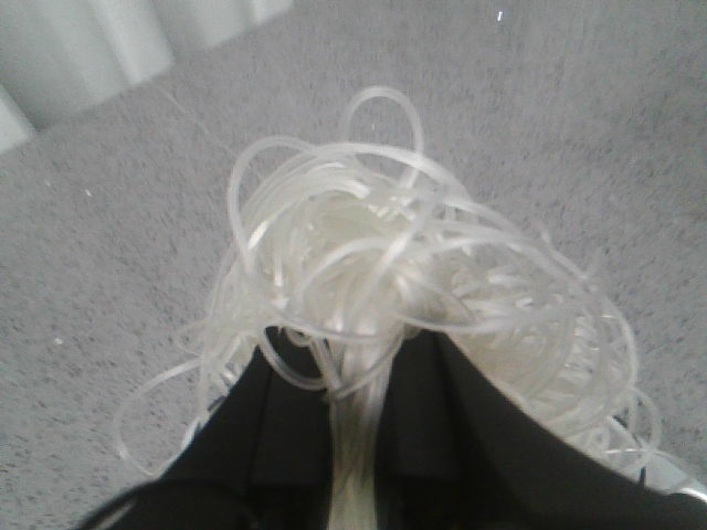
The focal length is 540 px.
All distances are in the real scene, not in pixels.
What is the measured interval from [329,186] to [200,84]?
37.8 cm

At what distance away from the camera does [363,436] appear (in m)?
0.10

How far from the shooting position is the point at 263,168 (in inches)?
15.41

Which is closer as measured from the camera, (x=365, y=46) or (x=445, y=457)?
(x=445, y=457)

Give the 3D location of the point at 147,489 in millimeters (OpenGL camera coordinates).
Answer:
(-26, -31, -67)

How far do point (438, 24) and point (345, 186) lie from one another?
1.346 feet

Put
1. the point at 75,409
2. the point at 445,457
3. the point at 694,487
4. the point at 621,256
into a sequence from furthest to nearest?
the point at 621,256 → the point at 75,409 → the point at 694,487 → the point at 445,457

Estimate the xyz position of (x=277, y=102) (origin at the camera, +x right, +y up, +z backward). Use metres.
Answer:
(-0.063, 0.113, -0.443)

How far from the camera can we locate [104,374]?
297mm

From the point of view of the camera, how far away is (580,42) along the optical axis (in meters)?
0.45

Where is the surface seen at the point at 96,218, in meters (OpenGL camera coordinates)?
(-0.178, 0.015, -0.376)

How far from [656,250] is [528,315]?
218mm

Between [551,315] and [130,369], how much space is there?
9.36 inches

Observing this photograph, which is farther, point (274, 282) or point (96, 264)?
point (96, 264)

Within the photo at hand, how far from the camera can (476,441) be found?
7.4 cm

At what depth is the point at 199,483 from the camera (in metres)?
0.07

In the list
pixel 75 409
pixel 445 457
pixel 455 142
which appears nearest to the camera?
pixel 445 457

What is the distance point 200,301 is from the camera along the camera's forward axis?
322 millimetres

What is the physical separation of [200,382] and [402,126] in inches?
9.25

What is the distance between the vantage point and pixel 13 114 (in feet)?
1.40

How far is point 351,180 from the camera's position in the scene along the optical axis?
136 mm

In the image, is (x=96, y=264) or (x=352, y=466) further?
(x=96, y=264)
